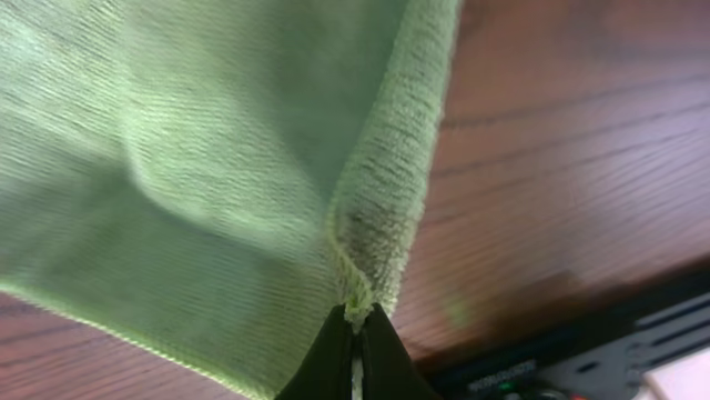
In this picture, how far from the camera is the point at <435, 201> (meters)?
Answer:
0.191 m
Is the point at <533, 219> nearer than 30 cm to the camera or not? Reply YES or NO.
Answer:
YES
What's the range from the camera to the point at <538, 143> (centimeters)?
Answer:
19.1 cm
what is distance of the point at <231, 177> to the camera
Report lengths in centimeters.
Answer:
16.1 cm
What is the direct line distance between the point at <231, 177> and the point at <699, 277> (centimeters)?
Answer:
31.8 cm
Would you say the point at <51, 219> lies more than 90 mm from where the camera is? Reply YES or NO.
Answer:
YES
